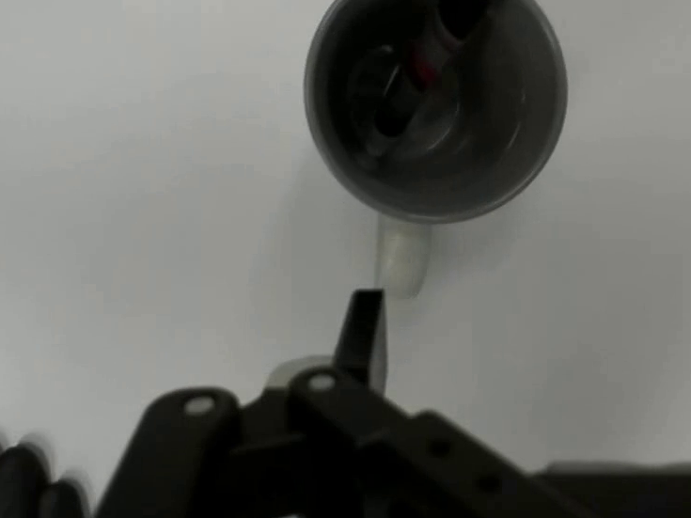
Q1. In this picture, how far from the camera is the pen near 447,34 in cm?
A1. approximately 22.2cm

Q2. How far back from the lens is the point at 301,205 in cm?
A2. approximately 35.3cm

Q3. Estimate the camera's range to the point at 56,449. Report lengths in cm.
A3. approximately 37.7cm

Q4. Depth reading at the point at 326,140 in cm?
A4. approximately 22.0cm

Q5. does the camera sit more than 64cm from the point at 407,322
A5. no

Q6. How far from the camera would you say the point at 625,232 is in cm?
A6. approximately 36.2cm

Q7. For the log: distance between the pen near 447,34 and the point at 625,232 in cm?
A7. approximately 19.4cm

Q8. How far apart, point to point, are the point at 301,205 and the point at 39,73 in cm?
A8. approximately 13.1cm

